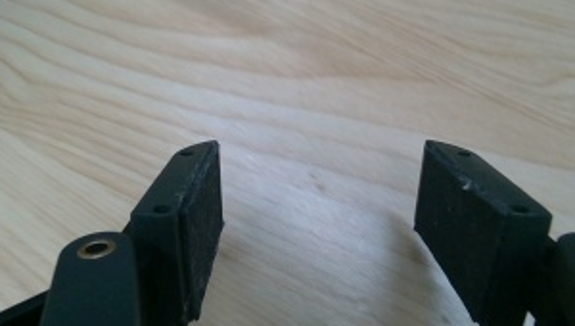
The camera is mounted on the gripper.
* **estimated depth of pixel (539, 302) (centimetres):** 6.9
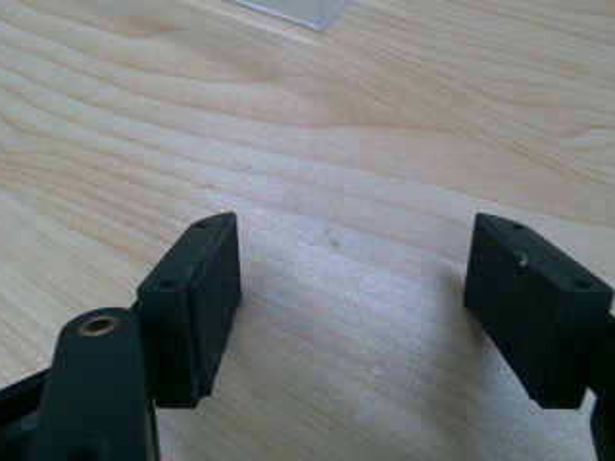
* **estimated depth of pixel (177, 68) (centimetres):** 15.2
